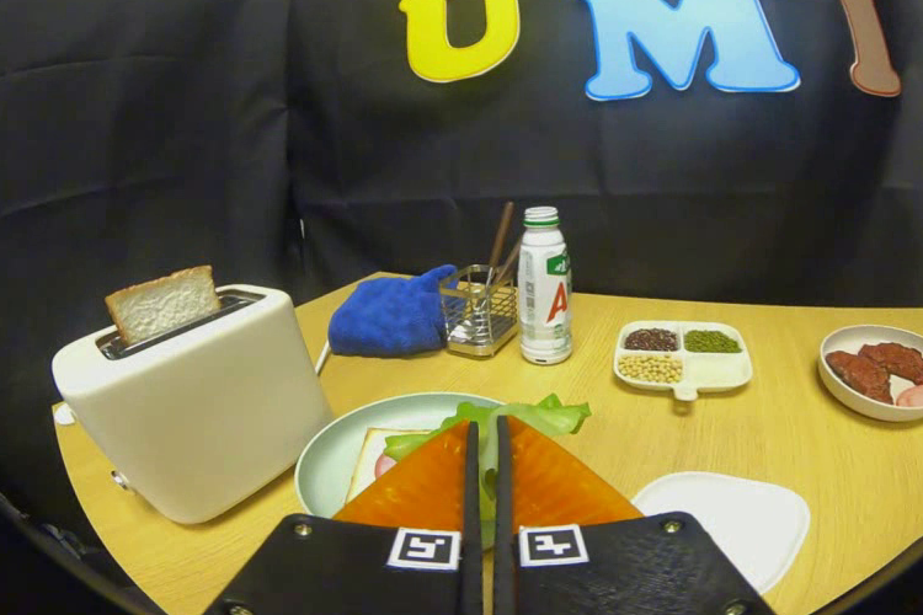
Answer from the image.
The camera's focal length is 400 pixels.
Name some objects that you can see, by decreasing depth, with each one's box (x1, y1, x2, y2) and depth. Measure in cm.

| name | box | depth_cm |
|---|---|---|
| blue cloth | [327, 264, 455, 357] | 50.9 |
| metal wire basket | [438, 264, 518, 357] | 49.9 |
| white bottle | [518, 207, 572, 364] | 44.2 |
| divided white tray | [612, 320, 753, 401] | 38.1 |
| bread slice | [345, 427, 430, 503] | 29.0 |
| light green plate | [294, 392, 502, 517] | 26.3 |
| bread slice | [332, 421, 473, 531] | 9.1 |

